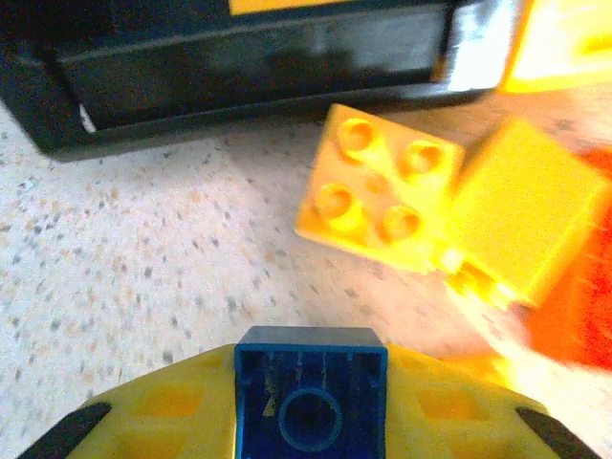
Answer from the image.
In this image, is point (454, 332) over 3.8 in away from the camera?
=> Yes.
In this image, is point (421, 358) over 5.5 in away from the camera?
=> No.
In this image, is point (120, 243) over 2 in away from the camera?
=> Yes.
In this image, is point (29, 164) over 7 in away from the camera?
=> No.
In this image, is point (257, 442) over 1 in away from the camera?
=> Yes.
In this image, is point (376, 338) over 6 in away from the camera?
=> No.
